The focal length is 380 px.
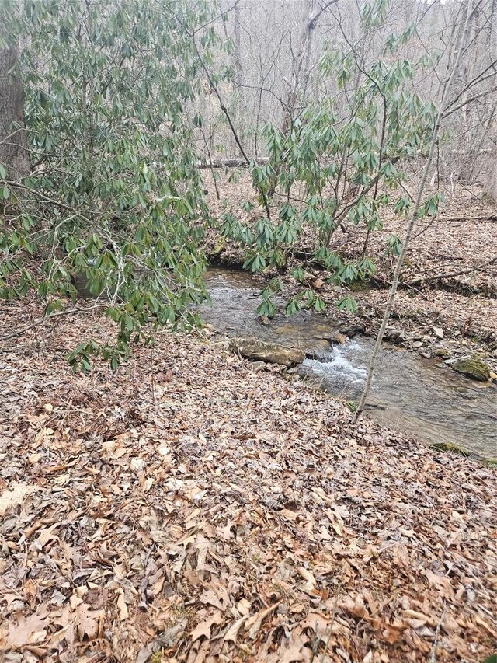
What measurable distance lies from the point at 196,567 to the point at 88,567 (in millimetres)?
563

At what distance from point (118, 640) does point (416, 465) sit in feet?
9.11

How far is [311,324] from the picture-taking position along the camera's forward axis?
25.1ft

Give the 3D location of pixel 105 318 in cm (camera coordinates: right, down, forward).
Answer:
(-227, -21, 593)

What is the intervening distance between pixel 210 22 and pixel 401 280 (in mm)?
5841

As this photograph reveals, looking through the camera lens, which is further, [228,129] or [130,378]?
[228,129]

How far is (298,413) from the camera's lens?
4.05 m

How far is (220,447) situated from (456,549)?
176 cm

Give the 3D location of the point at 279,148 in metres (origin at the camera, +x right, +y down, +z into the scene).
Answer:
(0.47, -2.81, 5.74)

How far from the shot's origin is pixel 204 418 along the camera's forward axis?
358cm

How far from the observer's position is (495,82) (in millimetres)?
11766

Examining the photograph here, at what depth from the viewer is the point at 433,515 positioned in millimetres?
2664

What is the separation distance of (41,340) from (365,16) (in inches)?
244

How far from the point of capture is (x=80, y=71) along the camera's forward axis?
5473mm

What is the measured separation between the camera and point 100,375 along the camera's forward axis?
13.3ft

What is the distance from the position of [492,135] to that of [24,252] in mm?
14144

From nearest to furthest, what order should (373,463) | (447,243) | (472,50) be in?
(373,463)
(447,243)
(472,50)

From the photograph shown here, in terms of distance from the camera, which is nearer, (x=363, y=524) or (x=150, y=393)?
(x=363, y=524)

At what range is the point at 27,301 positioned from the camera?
571cm

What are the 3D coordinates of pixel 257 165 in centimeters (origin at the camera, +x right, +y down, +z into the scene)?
(14, -256, 578)

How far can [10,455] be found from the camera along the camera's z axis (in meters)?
2.62

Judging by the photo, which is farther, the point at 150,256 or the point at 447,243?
the point at 447,243

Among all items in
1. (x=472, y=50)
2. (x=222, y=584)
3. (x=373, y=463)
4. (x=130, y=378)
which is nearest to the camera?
(x=222, y=584)
